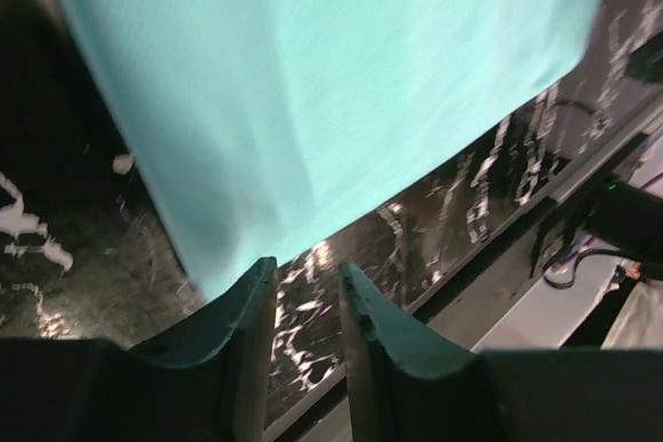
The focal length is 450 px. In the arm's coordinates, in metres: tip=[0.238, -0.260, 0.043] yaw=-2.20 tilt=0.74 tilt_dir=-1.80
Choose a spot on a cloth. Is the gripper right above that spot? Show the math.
Cloth: at (286, 78)
Where the gripper would land: (257, 229)
Offset right in the image ≈ 0.012 m
Offset up in the image ≈ 0.057 m
Image right, in the arm's axes = (cos(yaw), sin(yaw)) = (cos(-2.20), sin(-2.20)) = (-0.589, -0.808)
Image up, in the arm's axes = (-sin(yaw), cos(yaw)) = (0.808, -0.589)
Move = offset right · image right + offset up · image up = 0.012 · (-0.589, -0.808) + 0.057 · (0.808, -0.589) = (0.039, -0.043) m
Target = tip + move = (0.238, -0.260) + (0.039, -0.043) = (0.277, -0.303) m
Distance to move = √(0.039² + (-0.043)²) = 0.058 m
Lined up (within 0.02 m)? 0.058 ≥ 0.02, so no
